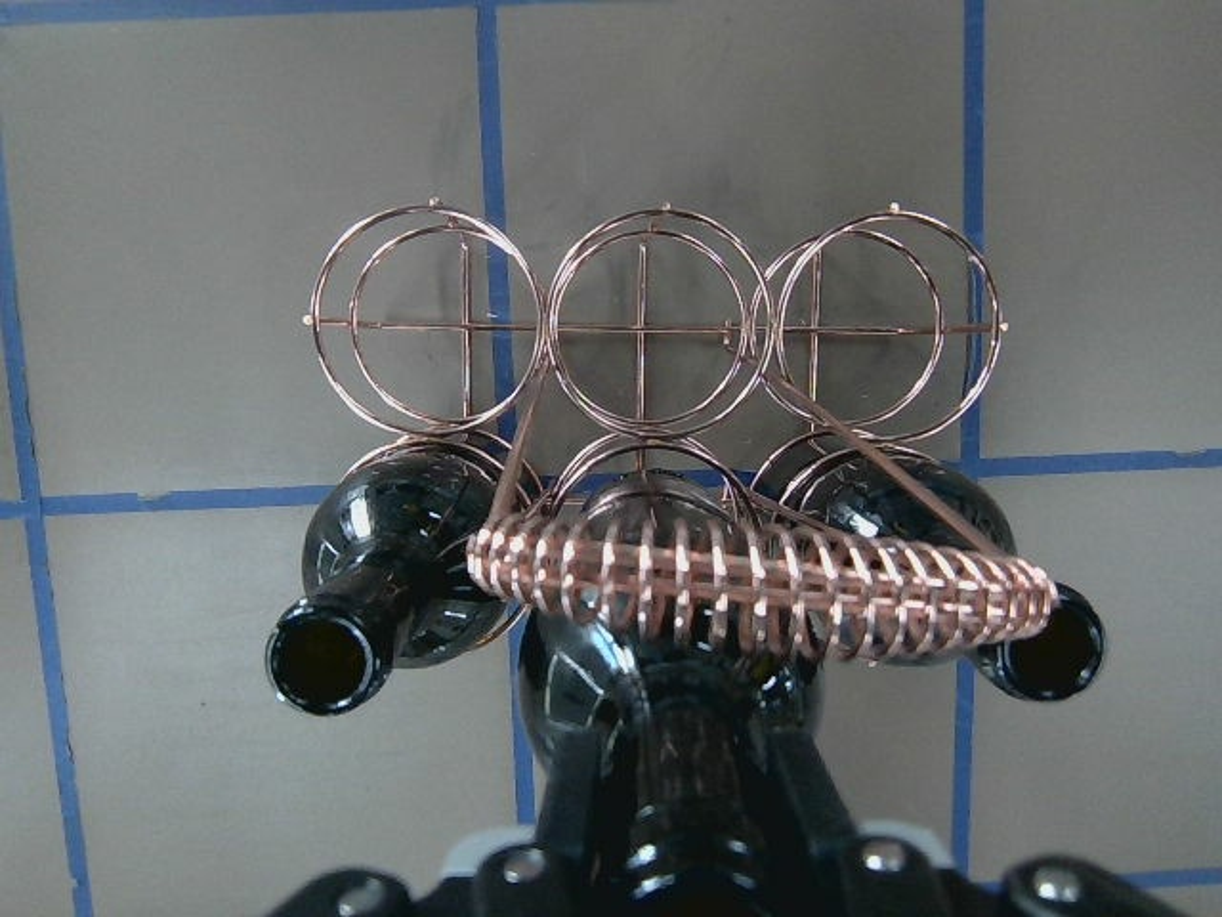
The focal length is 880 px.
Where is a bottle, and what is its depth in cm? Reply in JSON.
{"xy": [392, 600], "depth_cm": 22.2}
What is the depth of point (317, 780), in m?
0.473
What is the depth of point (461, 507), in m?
0.289
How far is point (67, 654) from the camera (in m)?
0.460
